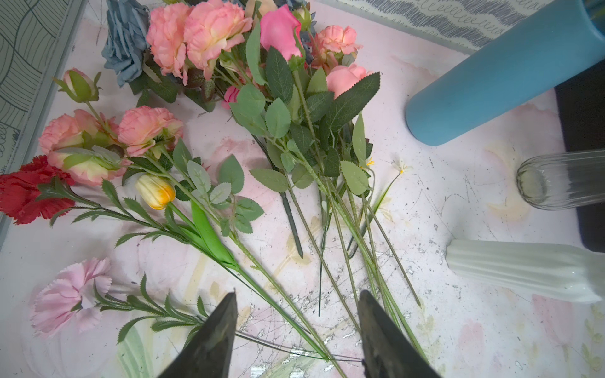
Swinging the camera left or right: which one points it more at the yellow bud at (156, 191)?
(A) right (B) left
Answer:
B
Suppose the yellow bud was the goal and the gripper had been traveling to the right as the camera sees it. Has it overshot or stopped short?
(A) stopped short (B) overshot
Answer:
B
If a spotlight crossed the photo starting at the left edge, would it light the pale pink carnation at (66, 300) before or after lighting the centre?
(A) before (B) after
Answer:
A
When the gripper slides sideways to push the pale pink carnation, which side of the gripper leads, left or right, from the camera's view?
(A) left (B) right
Answer:
A
